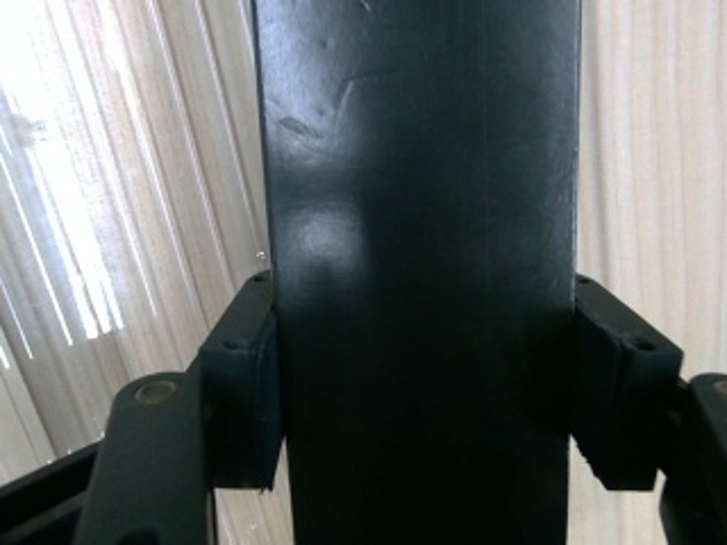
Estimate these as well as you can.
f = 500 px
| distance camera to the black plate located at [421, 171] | 7.7 cm. |
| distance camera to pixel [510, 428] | 8.3 cm. |
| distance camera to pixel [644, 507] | 19.6 cm. |
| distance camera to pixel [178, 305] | 13.8 cm. |
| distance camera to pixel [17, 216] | 12.5 cm. |
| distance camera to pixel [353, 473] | 8.4 cm. |
